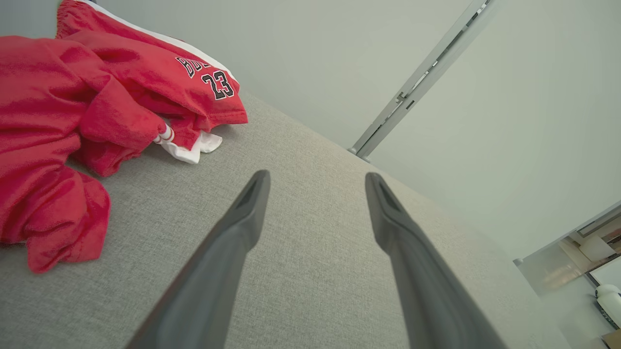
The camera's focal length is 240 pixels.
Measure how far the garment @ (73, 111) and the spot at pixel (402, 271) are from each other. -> 22.6 cm
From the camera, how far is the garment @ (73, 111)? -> 16.0 cm
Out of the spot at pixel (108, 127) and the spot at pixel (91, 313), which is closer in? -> The spot at pixel (91, 313)
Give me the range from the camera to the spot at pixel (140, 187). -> 21.0 cm
